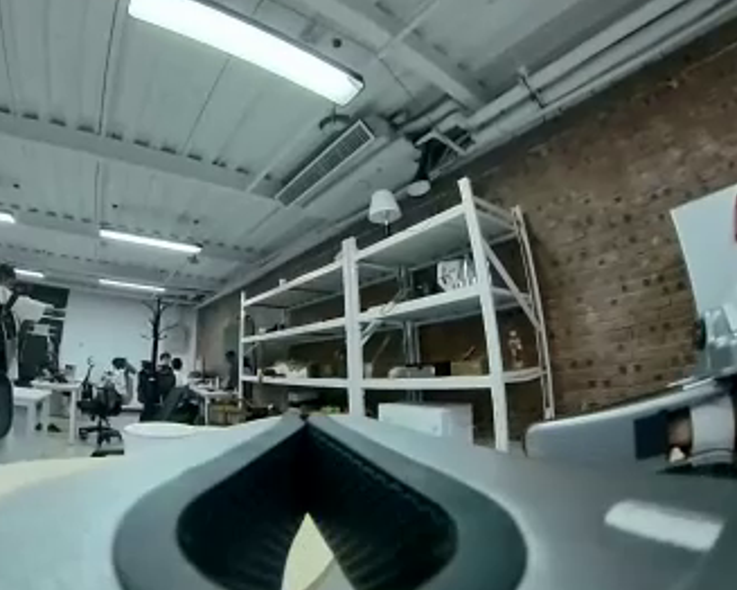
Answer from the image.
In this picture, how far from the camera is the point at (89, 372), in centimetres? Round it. Roughly 391 centimetres.
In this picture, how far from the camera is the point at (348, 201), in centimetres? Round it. Roughly 299 centimetres.
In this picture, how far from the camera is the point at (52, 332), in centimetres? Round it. Roughly 378 centimetres.
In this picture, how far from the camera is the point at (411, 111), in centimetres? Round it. Roughly 233 centimetres.
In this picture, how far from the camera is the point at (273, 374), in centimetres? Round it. Roughly 322 centimetres.
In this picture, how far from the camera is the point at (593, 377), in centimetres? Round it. Roughly 177 centimetres.
